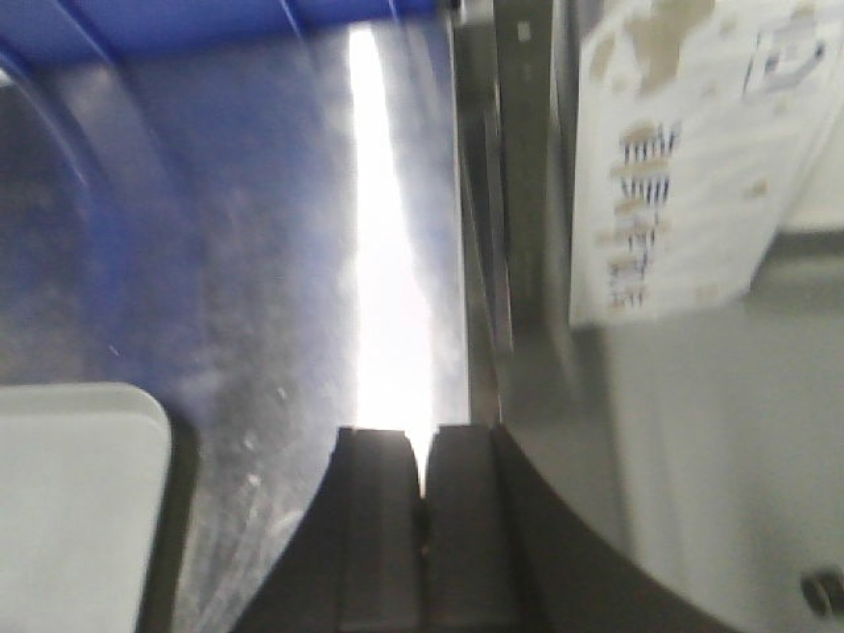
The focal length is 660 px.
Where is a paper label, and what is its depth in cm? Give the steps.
Pixel: (686, 158)
Edges: (575, 162), (807, 162)
Span in pixels = 807 - 575 = 232 px
Actual span ≈ 29.9 cm
Distance from the camera = focal length * actual span / span in pixels = 660 * 29.9 / 232 = 85.1 cm
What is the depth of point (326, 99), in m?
0.384
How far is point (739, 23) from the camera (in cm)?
64.7
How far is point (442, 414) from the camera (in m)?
0.283
